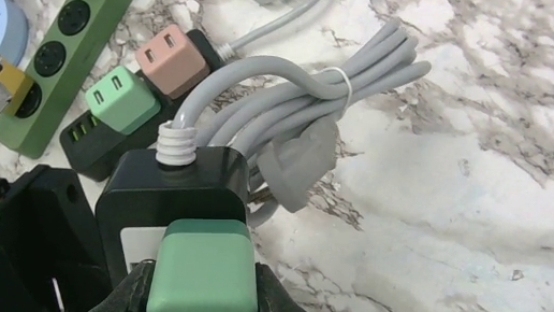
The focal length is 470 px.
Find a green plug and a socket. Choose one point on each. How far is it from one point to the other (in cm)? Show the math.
Green plug: at (202, 302), depth: about 10.8 cm
Socket: at (22, 131), depth: about 43.6 cm
Gap across the image: about 20.9 cm
Depth gap = 43.6 - 10.8 = 32.8 cm
Total distance = sqrt(gap across the image^2 + depth gap^2) = sqrt(20.9^2 + 32.8^2) = 38.9 cm
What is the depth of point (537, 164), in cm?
30.8
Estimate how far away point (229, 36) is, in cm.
41.0
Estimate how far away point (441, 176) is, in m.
0.327
